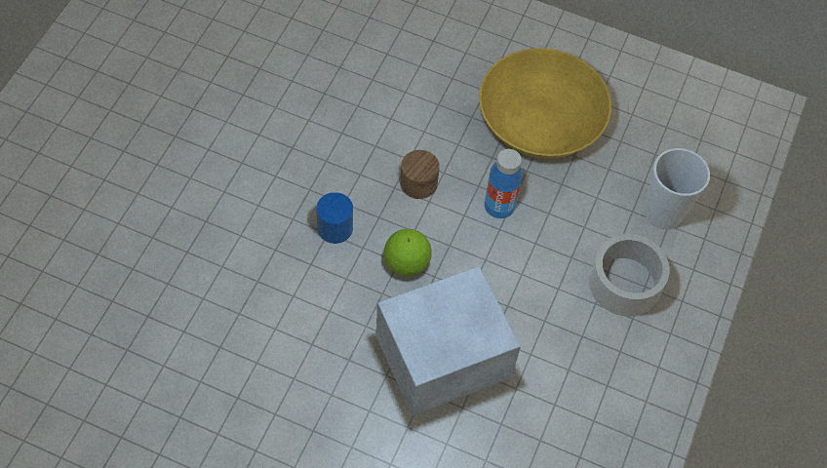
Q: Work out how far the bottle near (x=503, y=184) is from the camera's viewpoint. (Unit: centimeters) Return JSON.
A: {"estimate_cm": 155}
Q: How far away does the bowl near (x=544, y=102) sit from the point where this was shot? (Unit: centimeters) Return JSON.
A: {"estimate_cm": 171}
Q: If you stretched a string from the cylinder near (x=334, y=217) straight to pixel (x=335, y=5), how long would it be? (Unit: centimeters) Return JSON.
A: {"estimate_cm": 40}
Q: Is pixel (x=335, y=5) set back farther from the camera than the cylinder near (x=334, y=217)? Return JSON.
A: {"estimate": true}
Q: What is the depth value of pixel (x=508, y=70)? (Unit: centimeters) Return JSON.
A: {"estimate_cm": 170}
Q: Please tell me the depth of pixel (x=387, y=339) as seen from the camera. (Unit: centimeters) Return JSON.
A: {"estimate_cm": 146}
